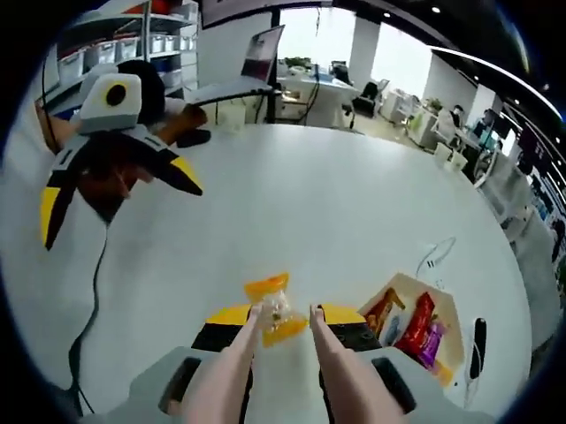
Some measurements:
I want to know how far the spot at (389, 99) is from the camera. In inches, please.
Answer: Roughly 124.2 inches from the viewpoint.
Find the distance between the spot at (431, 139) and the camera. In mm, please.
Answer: Depth: 2474 millimeters.
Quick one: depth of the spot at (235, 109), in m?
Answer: 0.414 meters, roughly.
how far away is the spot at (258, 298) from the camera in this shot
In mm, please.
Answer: About 197 millimeters.
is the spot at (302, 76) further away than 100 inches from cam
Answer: No
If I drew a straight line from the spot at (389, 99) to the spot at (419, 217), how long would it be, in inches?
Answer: Approximately 175.8 inches.
